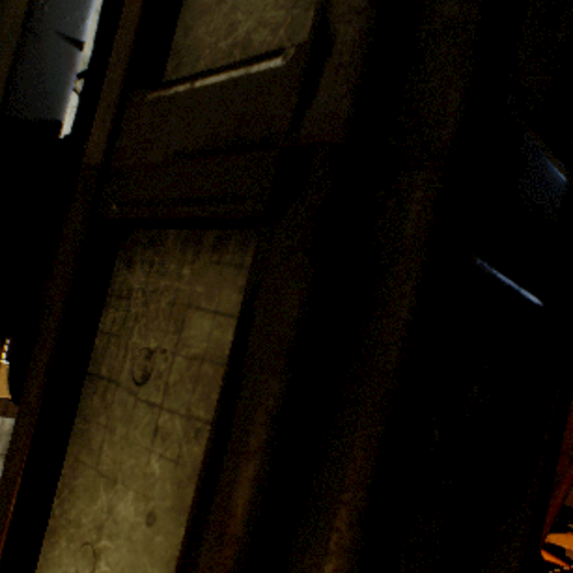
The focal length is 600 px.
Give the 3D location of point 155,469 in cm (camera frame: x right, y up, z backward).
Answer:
(-17, -25, -78)

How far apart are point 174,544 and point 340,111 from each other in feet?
1.75

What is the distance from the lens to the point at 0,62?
9.57 ft

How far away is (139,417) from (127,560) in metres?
0.19

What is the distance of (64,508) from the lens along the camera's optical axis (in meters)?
0.93

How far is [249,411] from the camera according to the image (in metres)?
0.59

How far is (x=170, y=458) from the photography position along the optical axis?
2.52 feet

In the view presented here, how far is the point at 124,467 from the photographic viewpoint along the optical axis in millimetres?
838

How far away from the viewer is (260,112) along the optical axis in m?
0.74

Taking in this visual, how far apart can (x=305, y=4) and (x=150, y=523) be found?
70 cm

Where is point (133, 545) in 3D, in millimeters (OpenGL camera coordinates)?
(-198, -345, -774)

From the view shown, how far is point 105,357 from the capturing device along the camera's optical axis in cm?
95

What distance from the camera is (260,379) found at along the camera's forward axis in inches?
23.4

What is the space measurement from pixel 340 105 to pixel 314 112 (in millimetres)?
32

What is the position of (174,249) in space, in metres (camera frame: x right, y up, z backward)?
(-0.15, 0.05, -0.89)

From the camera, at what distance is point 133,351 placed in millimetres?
900
